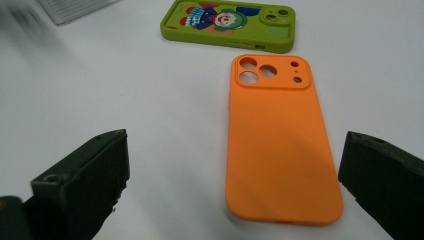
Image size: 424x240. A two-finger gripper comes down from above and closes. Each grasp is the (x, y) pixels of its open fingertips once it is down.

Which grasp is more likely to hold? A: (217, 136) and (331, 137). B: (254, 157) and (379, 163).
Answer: A

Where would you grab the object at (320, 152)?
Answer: [[219, 122], [330, 127]]

